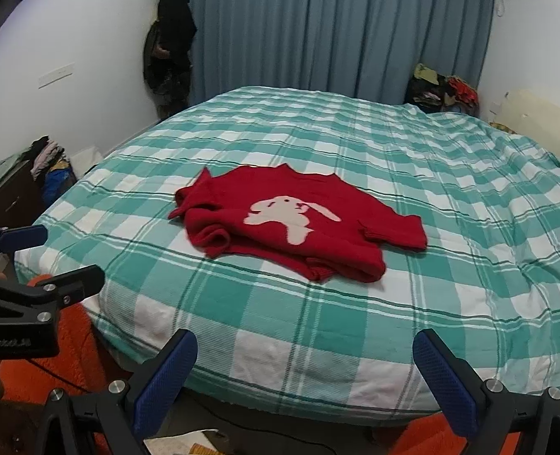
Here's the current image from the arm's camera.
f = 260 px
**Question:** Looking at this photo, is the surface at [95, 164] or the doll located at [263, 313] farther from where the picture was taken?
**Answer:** Not found.

**Question:** Where in the image can you see the green-and-white checked bed cover?
**Answer:** [466, 205]

**Question:** Calculate the distance from the surface at [373, 206] to the surface at [459, 432]. In cm, please. Round it.
**Answer:** 52 centimetres.

